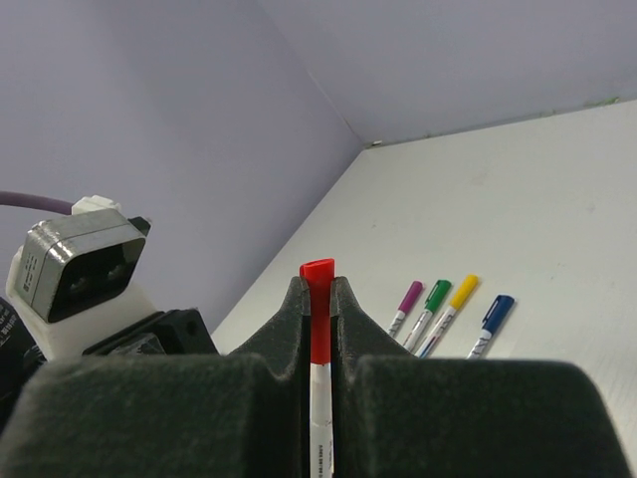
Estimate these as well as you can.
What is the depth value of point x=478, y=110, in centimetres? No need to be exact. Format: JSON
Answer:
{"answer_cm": 64}
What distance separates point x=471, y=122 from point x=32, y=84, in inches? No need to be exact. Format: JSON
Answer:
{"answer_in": 28}
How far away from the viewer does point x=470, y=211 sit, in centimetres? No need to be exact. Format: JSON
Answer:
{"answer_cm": 50}
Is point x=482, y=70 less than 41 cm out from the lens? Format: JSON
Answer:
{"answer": false}
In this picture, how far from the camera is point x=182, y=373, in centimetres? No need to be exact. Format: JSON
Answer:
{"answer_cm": 3}
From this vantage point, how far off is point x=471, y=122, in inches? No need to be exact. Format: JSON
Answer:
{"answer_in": 26}
